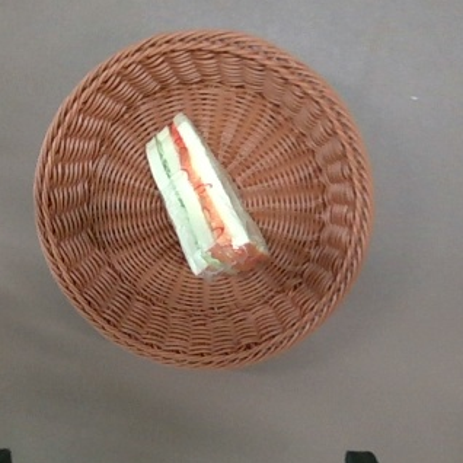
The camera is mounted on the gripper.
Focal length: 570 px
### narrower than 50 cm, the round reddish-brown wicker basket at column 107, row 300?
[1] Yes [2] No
1

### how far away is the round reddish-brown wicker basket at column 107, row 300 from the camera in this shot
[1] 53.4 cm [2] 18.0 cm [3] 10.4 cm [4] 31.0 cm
1

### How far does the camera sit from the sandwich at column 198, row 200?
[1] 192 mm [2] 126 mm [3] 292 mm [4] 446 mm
4

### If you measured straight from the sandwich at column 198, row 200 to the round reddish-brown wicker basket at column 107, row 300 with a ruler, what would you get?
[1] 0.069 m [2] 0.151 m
2

